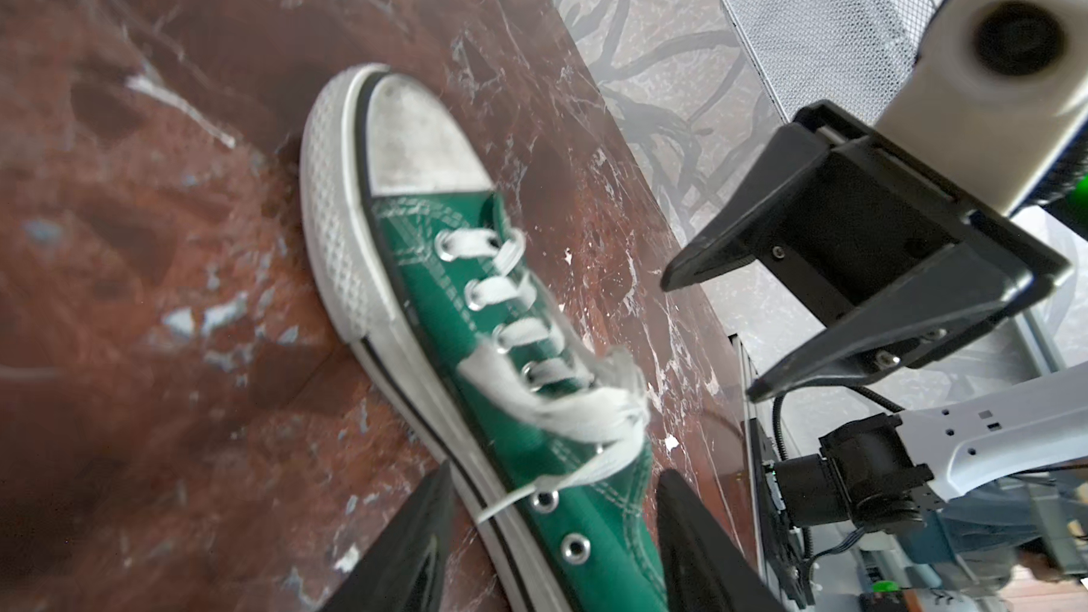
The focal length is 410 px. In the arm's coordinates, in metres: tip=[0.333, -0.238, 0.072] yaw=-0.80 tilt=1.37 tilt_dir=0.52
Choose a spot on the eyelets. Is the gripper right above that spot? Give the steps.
Eyelets: at (575, 546)
Spot straight below the gripper: (390, 543)
Offset right in the picture ~ 0.041 m
Offset up in the picture ~ 0.001 m
Picture right, in the arm's axes = (cos(yaw), sin(yaw)) = (cos(-0.80), sin(-0.80)) = (0.697, -0.717)
Picture up, in the arm's axes = (-sin(yaw), cos(yaw)) = (0.717, 0.697)
Move = offset right * picture right + offset up * picture up = 0.041 * (0.697, -0.717) + 0.001 * (0.717, 0.697) = (0.029, -0.029) m
New position = tip + move = (0.333, -0.238) + (0.029, -0.029) = (0.362, -0.267) m
Distance to move = sqrt(0.029**2 + (-0.029)**2) = 0.041 m
Lined up (within 0.02 m)? 0.041 >= 0.02, so no
